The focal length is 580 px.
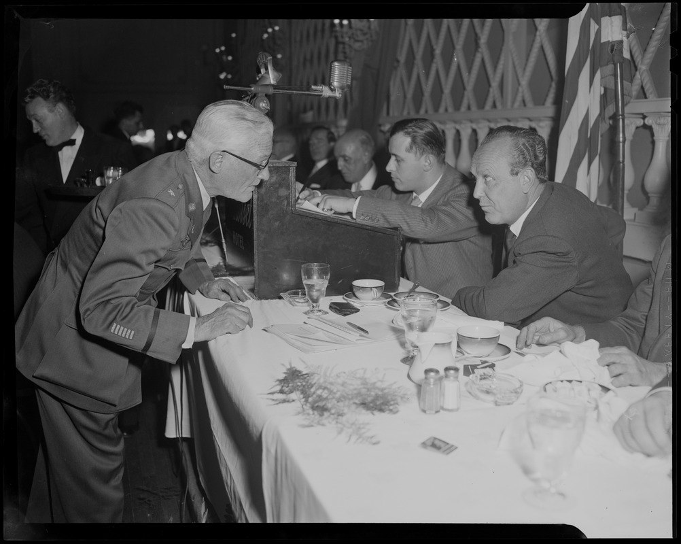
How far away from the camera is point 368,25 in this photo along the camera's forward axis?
6.07 meters

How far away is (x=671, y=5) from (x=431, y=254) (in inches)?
63.1

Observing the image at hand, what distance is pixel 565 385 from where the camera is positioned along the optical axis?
50.8 inches

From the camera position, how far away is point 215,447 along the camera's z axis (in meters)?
1.76

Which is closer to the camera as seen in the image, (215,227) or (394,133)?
(394,133)

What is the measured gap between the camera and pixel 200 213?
1863mm

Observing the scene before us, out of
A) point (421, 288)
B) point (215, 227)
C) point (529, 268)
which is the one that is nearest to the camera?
point (529, 268)

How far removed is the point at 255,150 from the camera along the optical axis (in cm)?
186

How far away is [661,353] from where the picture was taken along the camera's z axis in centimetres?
168

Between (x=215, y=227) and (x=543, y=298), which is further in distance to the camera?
(x=215, y=227)

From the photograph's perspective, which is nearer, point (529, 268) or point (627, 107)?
point (529, 268)

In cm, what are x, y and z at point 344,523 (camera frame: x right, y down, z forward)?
(1, 41, 95)

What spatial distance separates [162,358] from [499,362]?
3.09 ft

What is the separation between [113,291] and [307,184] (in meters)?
4.00

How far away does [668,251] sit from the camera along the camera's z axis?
1743mm

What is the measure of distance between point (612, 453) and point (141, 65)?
9.71 meters

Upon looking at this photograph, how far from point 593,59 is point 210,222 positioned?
2510mm

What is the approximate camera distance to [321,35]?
834 cm

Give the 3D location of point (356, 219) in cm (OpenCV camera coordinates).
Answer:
(7, -25, 271)

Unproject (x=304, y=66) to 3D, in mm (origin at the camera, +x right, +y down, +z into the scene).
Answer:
(-564, -3189, 8969)

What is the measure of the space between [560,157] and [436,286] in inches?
47.4

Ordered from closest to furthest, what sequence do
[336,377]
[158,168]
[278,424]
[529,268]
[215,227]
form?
[278,424]
[336,377]
[158,168]
[529,268]
[215,227]

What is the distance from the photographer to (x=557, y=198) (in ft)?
7.27
